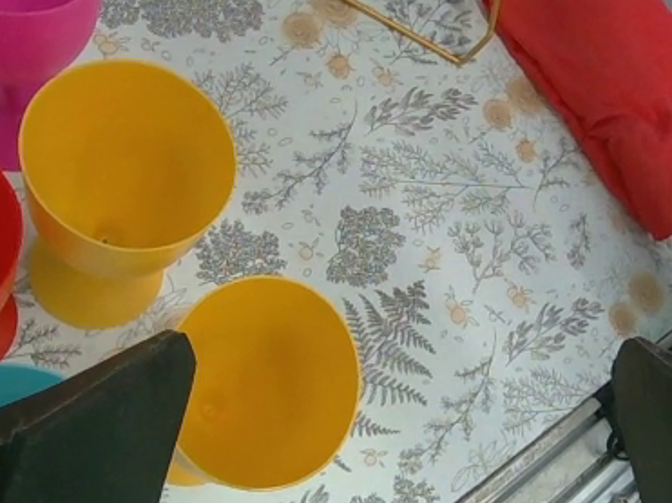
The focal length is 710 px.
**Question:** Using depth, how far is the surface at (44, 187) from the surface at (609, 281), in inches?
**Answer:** 17.4 inches.

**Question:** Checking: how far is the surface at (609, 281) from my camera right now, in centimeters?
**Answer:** 57.9 centimeters.

